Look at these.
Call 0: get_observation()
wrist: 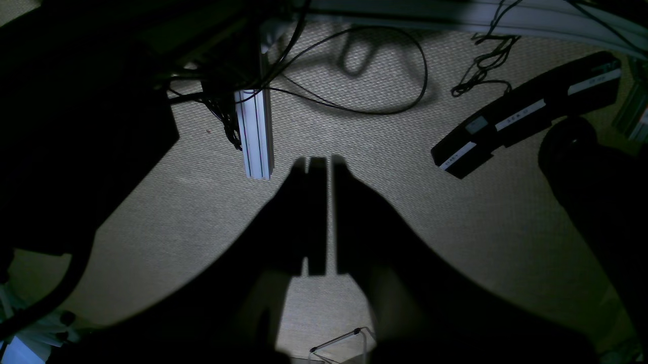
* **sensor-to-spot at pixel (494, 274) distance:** 90.5 centimeters
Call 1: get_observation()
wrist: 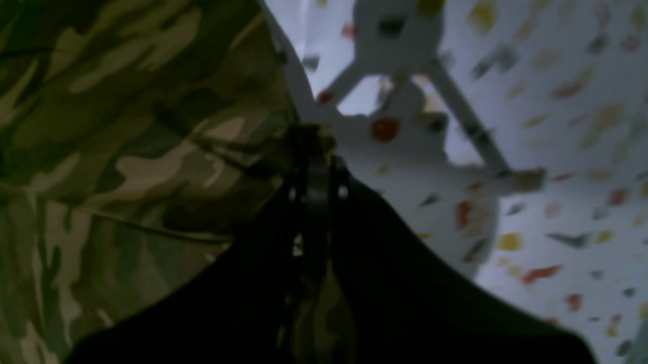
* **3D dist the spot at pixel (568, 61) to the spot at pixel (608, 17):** 2.8 centimeters
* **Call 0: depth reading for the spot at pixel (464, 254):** 86.6 centimeters
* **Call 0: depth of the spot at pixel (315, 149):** 71.6 centimeters
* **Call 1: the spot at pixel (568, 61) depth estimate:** 13.6 centimeters
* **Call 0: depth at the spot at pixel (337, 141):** 70.0 centimeters
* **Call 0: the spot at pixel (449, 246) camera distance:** 85.2 centimeters
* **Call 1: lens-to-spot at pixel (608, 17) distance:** 13.3 centimeters
